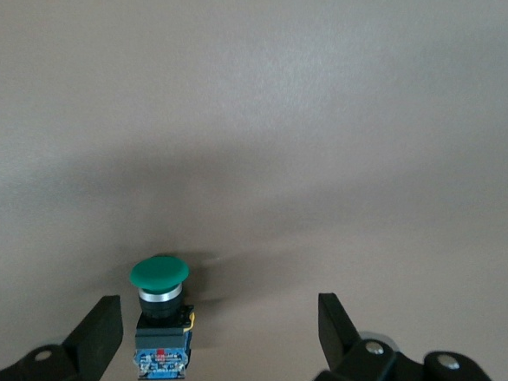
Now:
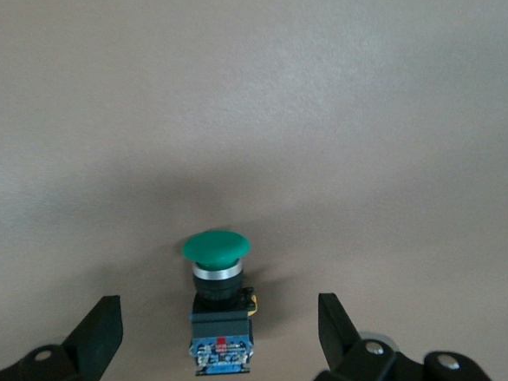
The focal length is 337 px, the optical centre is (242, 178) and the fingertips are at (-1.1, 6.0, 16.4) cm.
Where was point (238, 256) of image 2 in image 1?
[178, 281]
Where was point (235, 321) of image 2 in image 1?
[172, 336]
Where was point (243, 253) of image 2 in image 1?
[181, 279]
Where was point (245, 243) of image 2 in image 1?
[185, 269]
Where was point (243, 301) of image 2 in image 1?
[181, 318]
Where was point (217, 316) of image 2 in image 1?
[157, 331]
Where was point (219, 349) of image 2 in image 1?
[158, 358]
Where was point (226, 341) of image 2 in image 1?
[165, 352]
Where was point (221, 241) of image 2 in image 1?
[164, 268]
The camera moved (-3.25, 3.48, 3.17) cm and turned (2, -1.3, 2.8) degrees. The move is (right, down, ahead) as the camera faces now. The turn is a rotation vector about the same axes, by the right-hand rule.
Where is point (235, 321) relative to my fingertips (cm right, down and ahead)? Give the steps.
In image 1: (172, 336)
Lens distortion: small
With the camera's turn undone = (172, 336) rotated by (-2, 1.3, -2.8) degrees = (187, 353)
Shift in x = 187 - 235 = -48 px
Pixels from centre = 187 - 242 = -55 px
Depth = (focal length * move right - pixels from centre * move ahead) / shift = (337 * (-3.25) - (-55) * 3.17) / (-48) = (-1095.25 - (-174.35)) / (-48) = -920.9 / (-48) = 19.2 cm
Right of the camera = (x - centre x) * depth / focal length = (235 - 242) * 19.2 / 337 = -0.4 cm
Down from the camera = (y - centre y) * depth / focal length = (321 - 178) * 19.2 / 337 = 8.1 cm
From the fingertips = (right, down, depth) - fingertips = (-0.4, 8.1, 19.2) - (-1.1, 6.0, 16.4) = (0.7, 2.1, 2.8) cm
Between the fingers? no
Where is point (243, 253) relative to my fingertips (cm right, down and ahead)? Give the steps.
In image 1: (181, 279)
Lens distortion: small
With the camera's turn undone = (181, 279) rotated by (-2, 1.3, -2.8) degrees = (194, 294)
Shift in x = 194 - 243 = -49 px
Pixels from centre = 194 - 242 = -48 px
Depth = (focal length * move right - pixels from centre * move ahead) / shift = (337 * (-3.25) - (-48) * 3.17) / (-49) = (-1095.25 - (-152.16)) / (-49) = -943.09 / (-49) = 19.2 cm
Right of the camera = (x - centre x) * depth / focal length = (243 - 242) * 19.2 / 337 = 0.1 cm
Down from the camera = (y - centre y) * depth / focal length = (253 - 178) * 19.2 / 337 = 4.3 cm
From the fingertips = (right, down, depth) - fingertips = (0.1, 4.3, 19.2) - (-1.1, 6.0, 16.4) = (1.2, -1.7, 2.8) cm
Between the fingers? no
